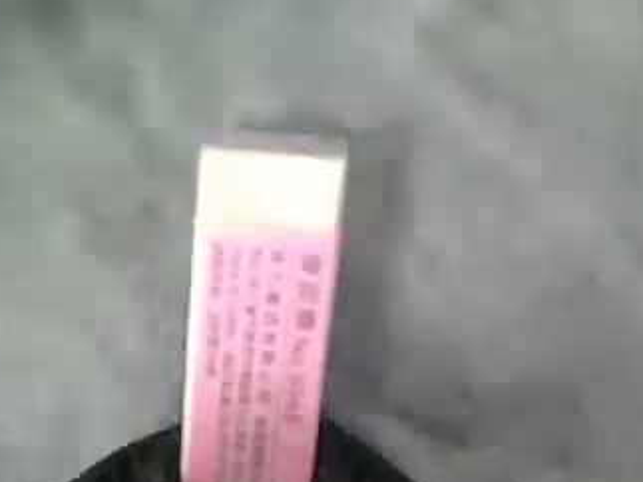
Q1. Estimate depth: the pink-sleeved eraser at (261, 291).
a. 2.1 inches
b. 4.0 inches
c. 1.1 inches
A1. b

Q2. Estimate depth: the spot at pixel (92, 461).
a. 4.7 inches
b. 2.6 inches
c. 8.7 inches
d. 1.4 inches
A2. a

Q3. Is it more than 8.6 inches from the camera to the spot at pixel (323, 204)?
a. No
b. Yes
A3. a

